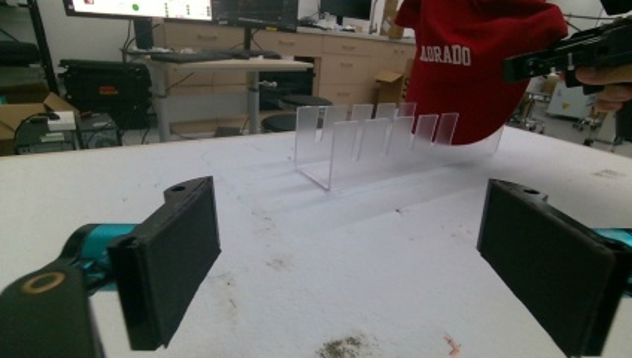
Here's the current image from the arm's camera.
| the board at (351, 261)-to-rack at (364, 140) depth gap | 9 centimeters |
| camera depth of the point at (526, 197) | 8 centimeters |
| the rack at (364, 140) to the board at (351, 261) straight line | 13 centimeters |
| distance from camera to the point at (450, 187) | 35 centimeters |
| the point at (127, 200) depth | 27 centimeters |
